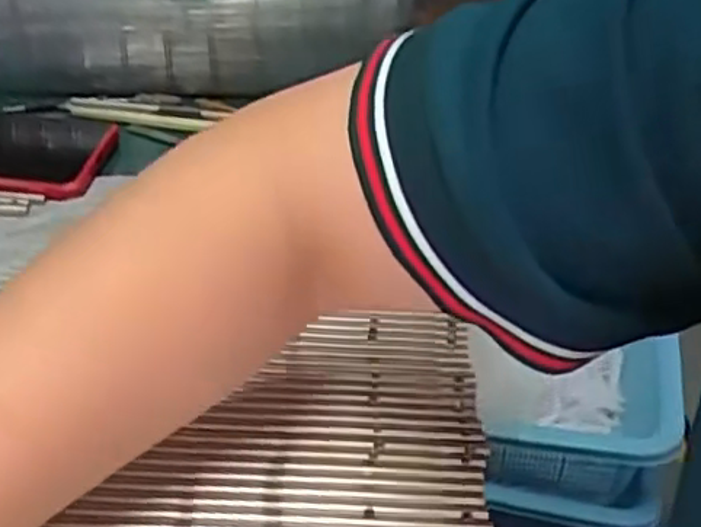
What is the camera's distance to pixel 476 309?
0.841ft

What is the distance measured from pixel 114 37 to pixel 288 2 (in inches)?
4.33

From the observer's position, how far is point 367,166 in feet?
0.817

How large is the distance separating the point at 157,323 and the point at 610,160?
0.452ft

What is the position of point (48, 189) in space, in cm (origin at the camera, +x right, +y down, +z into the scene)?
(-16.1, -3.9, 46.3)

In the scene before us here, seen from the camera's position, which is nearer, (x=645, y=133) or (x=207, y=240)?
(x=645, y=133)

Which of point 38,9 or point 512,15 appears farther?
point 38,9

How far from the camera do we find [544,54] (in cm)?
22.8

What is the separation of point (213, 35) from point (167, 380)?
12.72 inches

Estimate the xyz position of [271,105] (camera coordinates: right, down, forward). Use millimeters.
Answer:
(-26, -51, 287)

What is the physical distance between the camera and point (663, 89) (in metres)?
0.208

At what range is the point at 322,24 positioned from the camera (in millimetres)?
551

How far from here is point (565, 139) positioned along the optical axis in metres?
0.224

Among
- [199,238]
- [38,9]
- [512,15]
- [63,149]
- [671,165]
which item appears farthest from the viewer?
[63,149]

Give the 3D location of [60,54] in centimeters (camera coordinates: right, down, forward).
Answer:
(-18.2, -13.1, 54.7)

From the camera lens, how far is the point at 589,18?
22.4 cm

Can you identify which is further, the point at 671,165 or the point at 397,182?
the point at 397,182

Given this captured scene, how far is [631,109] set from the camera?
0.702ft

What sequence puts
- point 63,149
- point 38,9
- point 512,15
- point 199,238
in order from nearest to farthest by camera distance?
point 512,15, point 199,238, point 38,9, point 63,149

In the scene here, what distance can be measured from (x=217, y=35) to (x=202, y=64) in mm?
22

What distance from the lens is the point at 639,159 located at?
0.216 meters
